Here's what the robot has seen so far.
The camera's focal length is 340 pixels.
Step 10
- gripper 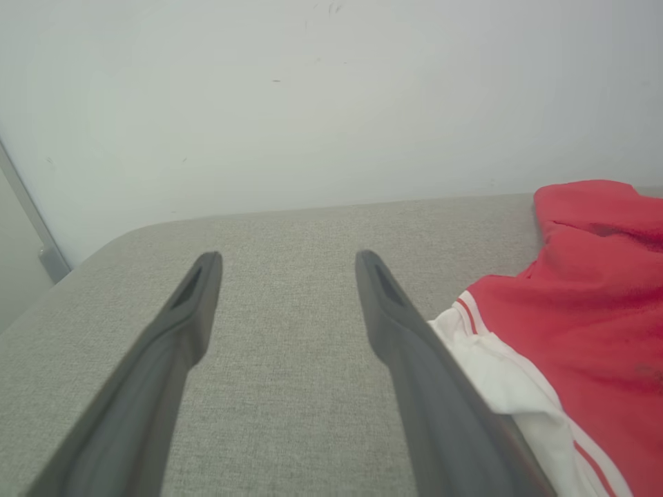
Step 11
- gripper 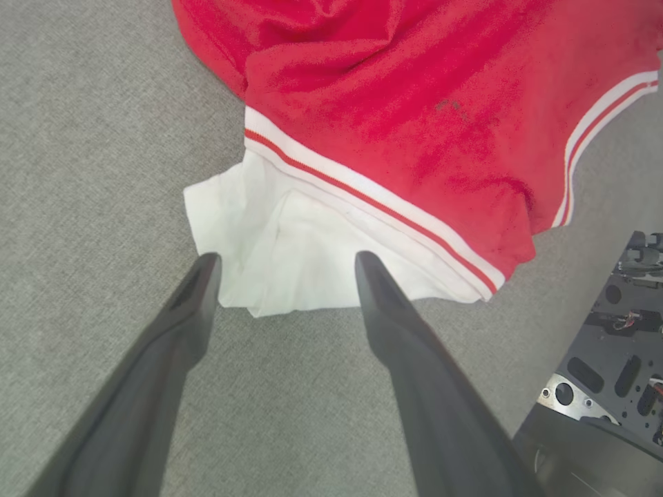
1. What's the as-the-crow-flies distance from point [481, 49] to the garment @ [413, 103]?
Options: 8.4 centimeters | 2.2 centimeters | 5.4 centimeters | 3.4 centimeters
5.4 centimeters
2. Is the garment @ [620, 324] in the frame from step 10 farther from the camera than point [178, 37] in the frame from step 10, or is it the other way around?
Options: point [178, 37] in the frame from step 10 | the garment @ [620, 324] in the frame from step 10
point [178, 37] in the frame from step 10
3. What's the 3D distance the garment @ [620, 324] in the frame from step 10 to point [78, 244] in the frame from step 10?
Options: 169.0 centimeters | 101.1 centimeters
101.1 centimeters
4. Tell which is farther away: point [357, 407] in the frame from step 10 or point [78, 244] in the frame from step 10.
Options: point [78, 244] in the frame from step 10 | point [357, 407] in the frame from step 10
point [78, 244] in the frame from step 10
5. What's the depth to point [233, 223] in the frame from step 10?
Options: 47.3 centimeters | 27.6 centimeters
47.3 centimeters
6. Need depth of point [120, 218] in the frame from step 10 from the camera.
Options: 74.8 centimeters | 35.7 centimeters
74.8 centimeters
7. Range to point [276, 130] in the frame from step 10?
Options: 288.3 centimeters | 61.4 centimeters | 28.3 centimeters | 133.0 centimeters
61.4 centimeters
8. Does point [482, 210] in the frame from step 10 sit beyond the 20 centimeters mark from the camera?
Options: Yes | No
Yes
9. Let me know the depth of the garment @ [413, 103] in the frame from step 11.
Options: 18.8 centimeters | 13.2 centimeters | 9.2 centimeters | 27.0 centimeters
18.8 centimeters
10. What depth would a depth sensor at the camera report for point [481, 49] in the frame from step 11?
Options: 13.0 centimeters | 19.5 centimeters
19.5 centimeters
